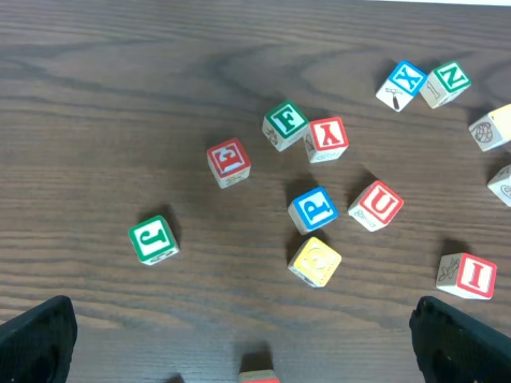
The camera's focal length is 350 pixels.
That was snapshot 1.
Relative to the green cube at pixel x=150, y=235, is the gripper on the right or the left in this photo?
right

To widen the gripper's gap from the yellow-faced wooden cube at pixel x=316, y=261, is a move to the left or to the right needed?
left

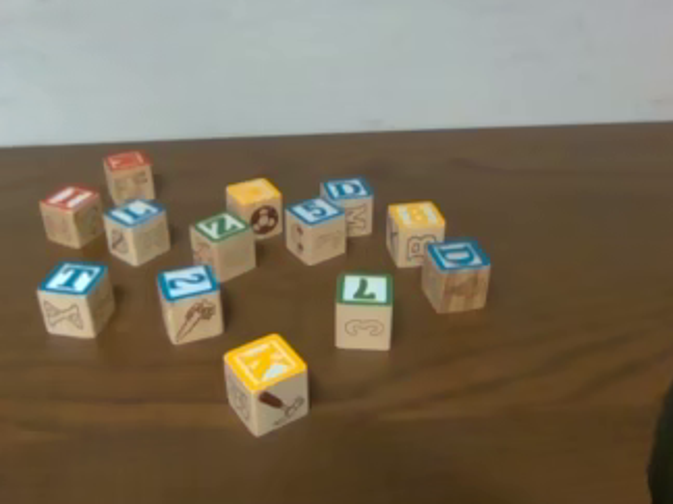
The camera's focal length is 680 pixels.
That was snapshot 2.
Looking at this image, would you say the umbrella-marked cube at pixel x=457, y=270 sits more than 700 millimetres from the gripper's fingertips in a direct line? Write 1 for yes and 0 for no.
0

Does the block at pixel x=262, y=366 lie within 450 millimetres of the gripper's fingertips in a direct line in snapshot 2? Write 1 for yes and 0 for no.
1

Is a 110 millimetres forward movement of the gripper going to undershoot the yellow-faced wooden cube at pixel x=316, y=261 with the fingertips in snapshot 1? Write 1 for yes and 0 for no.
1

